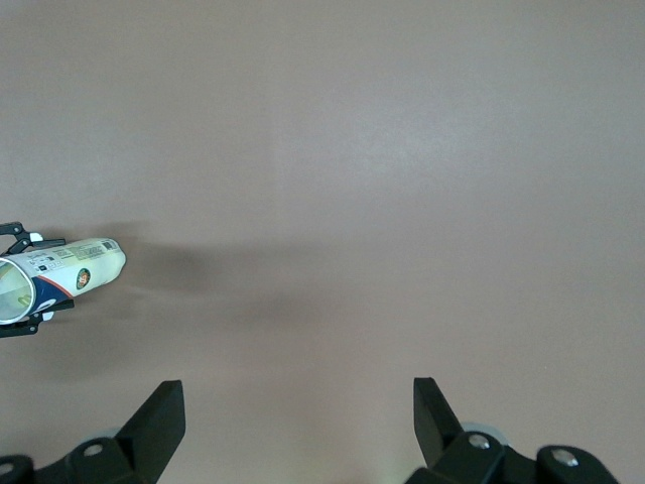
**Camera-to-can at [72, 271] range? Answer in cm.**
48.5 cm

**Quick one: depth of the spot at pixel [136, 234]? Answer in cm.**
62.8 cm

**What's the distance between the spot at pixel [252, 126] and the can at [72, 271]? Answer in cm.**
31.7 cm

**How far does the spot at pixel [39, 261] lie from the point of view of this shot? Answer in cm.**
44.5 cm

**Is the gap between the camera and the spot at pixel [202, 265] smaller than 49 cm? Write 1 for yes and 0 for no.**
0

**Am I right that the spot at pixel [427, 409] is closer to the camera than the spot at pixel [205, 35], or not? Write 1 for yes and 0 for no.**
1

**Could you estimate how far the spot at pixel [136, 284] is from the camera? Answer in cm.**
64.1 cm

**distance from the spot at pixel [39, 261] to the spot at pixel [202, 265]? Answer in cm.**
22.8 cm

